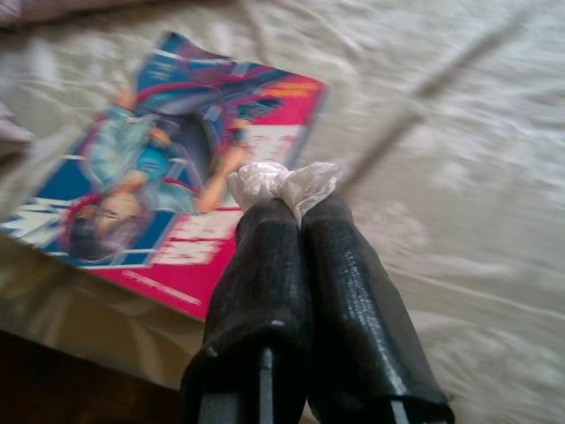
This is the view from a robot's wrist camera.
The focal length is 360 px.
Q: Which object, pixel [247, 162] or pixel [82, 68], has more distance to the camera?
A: Probably pixel [82, 68].
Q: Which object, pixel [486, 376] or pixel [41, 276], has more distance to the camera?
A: Probably pixel [41, 276].
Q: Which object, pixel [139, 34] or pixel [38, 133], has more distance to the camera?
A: Probably pixel [139, 34].
